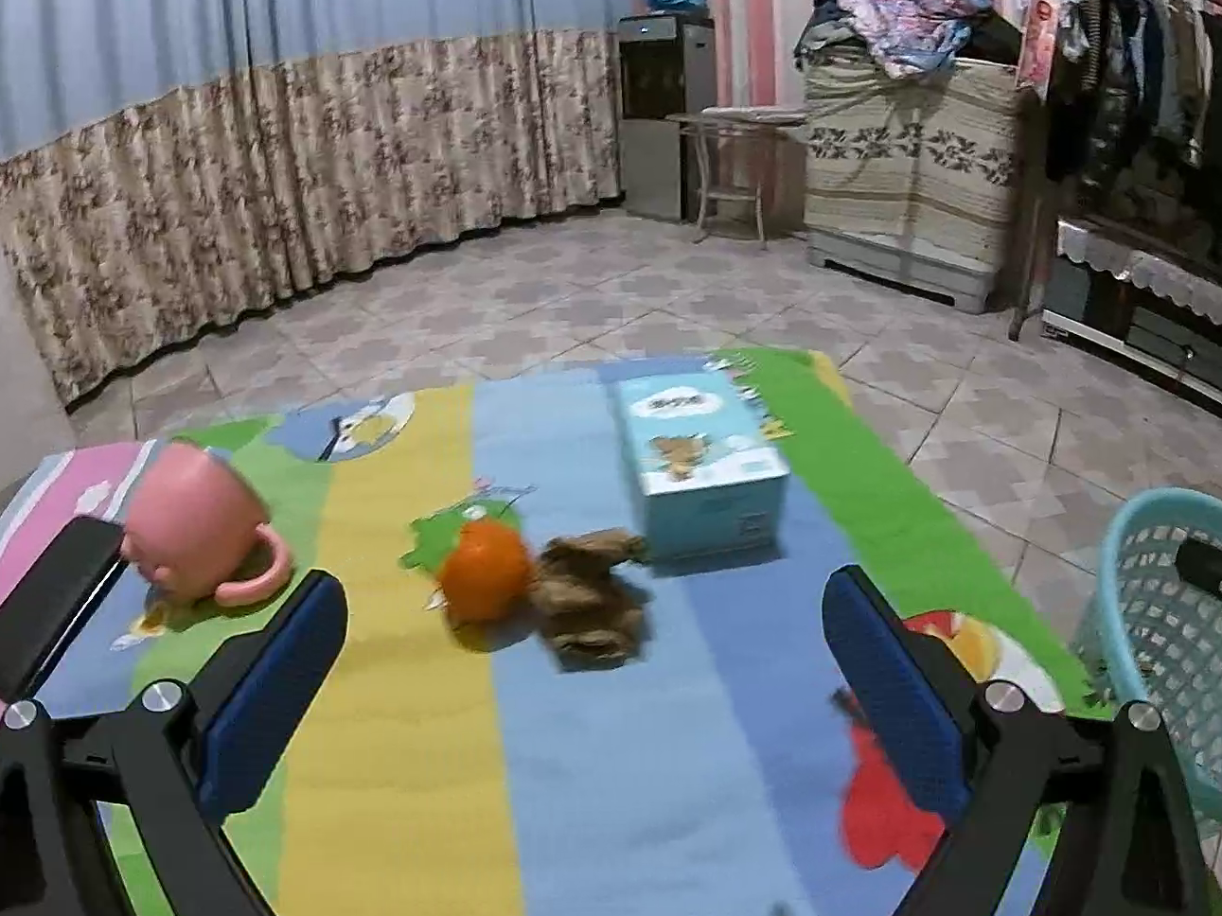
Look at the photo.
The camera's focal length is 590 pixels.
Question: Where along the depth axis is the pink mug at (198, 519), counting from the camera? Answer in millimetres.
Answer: Approx. 256 mm.

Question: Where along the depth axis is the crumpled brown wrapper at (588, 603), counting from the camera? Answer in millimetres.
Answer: Approx. 247 mm.

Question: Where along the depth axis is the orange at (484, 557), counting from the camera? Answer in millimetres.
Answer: Approx. 251 mm.

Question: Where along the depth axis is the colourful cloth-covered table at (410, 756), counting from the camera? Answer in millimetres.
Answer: Approx. 203 mm.

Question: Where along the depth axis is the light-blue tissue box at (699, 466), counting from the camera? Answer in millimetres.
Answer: Approx. 284 mm.

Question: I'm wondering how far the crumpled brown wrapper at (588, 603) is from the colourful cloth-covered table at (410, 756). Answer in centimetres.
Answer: Approx. 10 cm.

